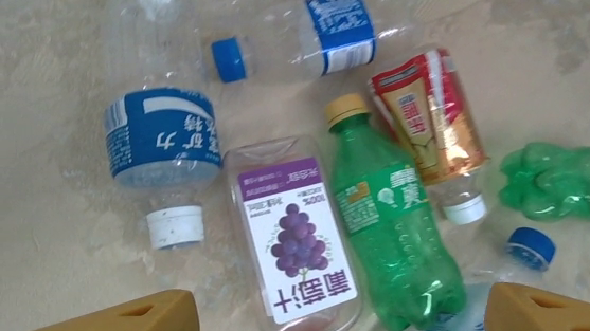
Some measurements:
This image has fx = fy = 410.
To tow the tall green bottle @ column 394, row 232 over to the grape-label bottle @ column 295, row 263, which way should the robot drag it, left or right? Left
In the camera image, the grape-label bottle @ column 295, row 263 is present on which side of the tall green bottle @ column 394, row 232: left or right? Left
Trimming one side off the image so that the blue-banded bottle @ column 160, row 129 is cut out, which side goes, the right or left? Left
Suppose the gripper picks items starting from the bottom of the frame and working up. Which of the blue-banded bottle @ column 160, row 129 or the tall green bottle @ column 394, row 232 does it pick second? The blue-banded bottle
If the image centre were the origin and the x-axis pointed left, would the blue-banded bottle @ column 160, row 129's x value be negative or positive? Positive
